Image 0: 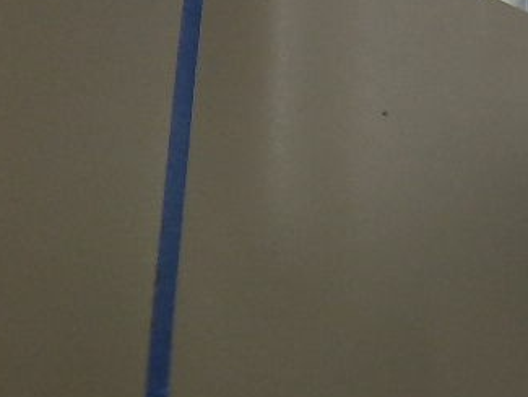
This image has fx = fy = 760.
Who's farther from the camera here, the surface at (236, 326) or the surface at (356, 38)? surface at (356, 38)
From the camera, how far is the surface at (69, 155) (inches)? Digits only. 12.9
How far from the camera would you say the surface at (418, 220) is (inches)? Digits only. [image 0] 16.3
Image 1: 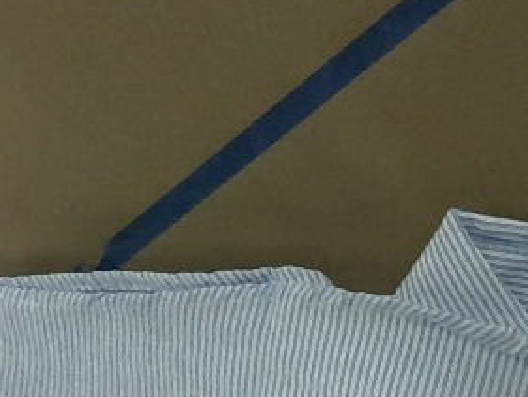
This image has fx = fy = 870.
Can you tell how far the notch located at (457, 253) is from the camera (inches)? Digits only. 10.1
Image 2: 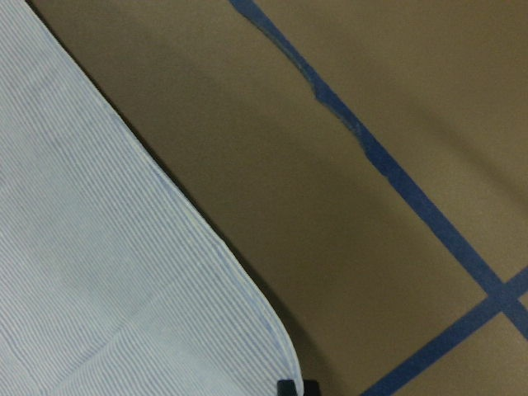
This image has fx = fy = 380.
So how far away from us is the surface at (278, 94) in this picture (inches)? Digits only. 8.1
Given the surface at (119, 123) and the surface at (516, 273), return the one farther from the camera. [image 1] surface at (119, 123)
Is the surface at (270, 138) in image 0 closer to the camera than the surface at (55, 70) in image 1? No.
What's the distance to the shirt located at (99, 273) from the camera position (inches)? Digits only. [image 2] 8.4
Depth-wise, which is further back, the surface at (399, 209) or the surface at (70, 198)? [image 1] surface at (70, 198)
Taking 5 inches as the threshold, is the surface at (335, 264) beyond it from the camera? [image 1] Yes.
